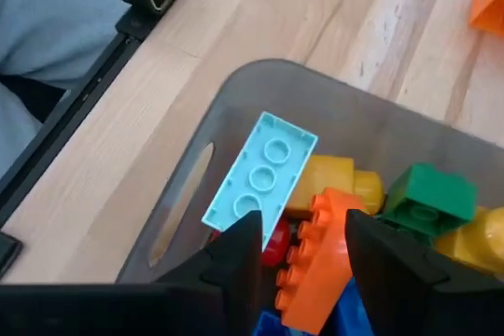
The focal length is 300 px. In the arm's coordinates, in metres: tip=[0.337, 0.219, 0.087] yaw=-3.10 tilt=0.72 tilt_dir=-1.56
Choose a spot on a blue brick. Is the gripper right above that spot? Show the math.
Blue brick: at (267, 168)
Spot straight below the gripper: (292, 238)
Offset right in the picture ≈ -0.014 m
Offset up in the picture ≈ 0.032 m
Picture right, in the arm's axes = (cos(yaw), sin(yaw)) = (cos(-3.10), sin(-3.10)) = (-0.999, -0.042)
Picture up, in the arm's axes = (-sin(yaw), cos(yaw)) = (0.042, -0.999)
Move = offset right × picture right + offset up × picture up = -0.014 × (-0.999, -0.042) + 0.032 × (0.042, -0.999) = (0.015, -0.031) m
Goal = tip + move = (0.337, 0.219) + (0.015, -0.031) = (0.352, 0.188) m
Distance to move = √(0.015² + (-0.031)²) = 0.034 m
Lined up (within 0.02 m)? 0.034 ≥ 0.02, so no
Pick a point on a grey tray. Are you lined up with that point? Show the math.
Grey tray: at (369, 131)
Spot straight below the gripper: (292, 238)
Offset right in the picture ≈ 0.034 m
Offset up in the picture ≈ 0.047 m
Picture right, in the arm's axes = (cos(yaw), sin(yaw)) = (cos(-3.10), sin(-3.10)) = (-0.999, -0.042)
Picture up, in the arm's axes = (-sin(yaw), cos(yaw)) = (0.042, -0.999)
Move = offset right × picture right + offset up × picture up = 0.034 × (-0.999, -0.042) + 0.047 × (0.042, -0.999) = (-0.032, -0.048) m
Goal = tip + move = (0.337, 0.219) + (-0.032, -0.048) = (0.305, 0.171) m
Distance to move = √((-0.032)² + (-0.048)²) = 0.058 m
Lined up (within 0.02 m)? 0.058 ≥ 0.02, so no
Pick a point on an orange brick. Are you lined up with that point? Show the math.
Orange brick: at (313, 283)
Spot straight below the gripper: (292, 238)
Offset right in the picture ≈ 0.007 m
Offset up in the picture ≈ -0.020 m
Picture right, in the arm's axes = (cos(yaw), sin(yaw)) = (cos(-3.10), sin(-3.10)) = (-0.999, -0.042)
Picture up, in the arm's axes = (-sin(yaw), cos(yaw)) = (0.042, -0.999)
Move = offset right × picture right + offset up × picture up = 0.007 × (-0.999, -0.042) + (-0.020) × (0.042, -0.999) = (-0.008, 0.020) m
Goal = tip + move = (0.337, 0.219) + (-0.008, 0.020) = (0.329, 0.239) m
Distance to move = √((-0.008)² + 0.020²) = 0.022 m
Lined up (within 0.02 m)? 0.022 ≥ 0.02, so no
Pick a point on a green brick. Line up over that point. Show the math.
Green brick: at (431, 199)
Spot straight below the gripper: (292, 238)
Offset right in the picture ≈ 0.062 m
Offset up in the picture ≈ 0.015 m
Picture right, in the arm's axes = (cos(yaw), sin(yaw)) = (cos(-3.10), sin(-3.10)) = (-0.999, -0.042)
Picture up, in the arm's axes = (-sin(yaw), cos(yaw)) = (0.042, -0.999)
Move = offset right × picture right + offset up × picture up = 0.062 × (-0.999, -0.042) + 0.015 × (0.042, -0.999) = (-0.061, -0.018) m
Goal = tip + move = (0.337, 0.219) + (-0.061, -0.018) = (0.276, 0.201) m
Distance to move = √((-0.061)² + (-0.018)²) = 0.064 m
Lined up to begin with (within 0.02 m)? 0.064 ≥ 0.02, so no
